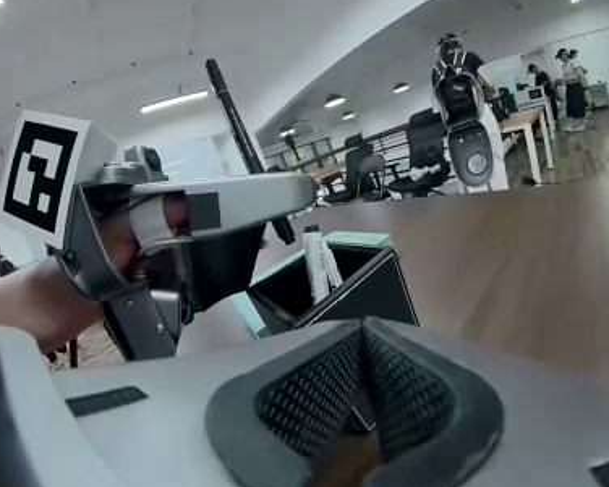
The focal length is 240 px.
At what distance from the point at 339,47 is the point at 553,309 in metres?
3.524

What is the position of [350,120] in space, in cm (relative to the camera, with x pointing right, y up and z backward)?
(94.8, 272.5, -490.6)

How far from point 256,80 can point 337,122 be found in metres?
1.988

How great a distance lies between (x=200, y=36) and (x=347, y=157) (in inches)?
128.66

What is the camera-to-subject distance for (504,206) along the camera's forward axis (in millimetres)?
353

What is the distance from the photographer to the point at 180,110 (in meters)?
4.773

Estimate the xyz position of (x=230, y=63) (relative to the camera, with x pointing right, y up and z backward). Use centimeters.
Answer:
(-174.4, 364.6, -434.9)

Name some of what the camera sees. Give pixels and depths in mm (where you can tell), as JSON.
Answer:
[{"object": "marker", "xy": [234, 130]}, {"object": "white pen", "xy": [316, 261], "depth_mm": 206}, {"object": "pen holder", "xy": [360, 288], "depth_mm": 148}]

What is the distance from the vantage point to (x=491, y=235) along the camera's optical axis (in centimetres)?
30.2

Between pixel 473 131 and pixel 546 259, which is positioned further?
pixel 473 131

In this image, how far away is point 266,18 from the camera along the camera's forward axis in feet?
10.109

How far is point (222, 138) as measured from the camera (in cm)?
540.1

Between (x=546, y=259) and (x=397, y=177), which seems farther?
(x=397, y=177)

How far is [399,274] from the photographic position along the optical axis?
0.540 ft

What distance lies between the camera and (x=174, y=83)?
14.321ft

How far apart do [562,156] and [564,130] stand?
175.0 centimetres

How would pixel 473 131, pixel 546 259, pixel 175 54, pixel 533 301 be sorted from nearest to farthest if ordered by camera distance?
pixel 533 301 < pixel 546 259 < pixel 473 131 < pixel 175 54

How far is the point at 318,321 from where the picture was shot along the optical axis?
5.34 inches
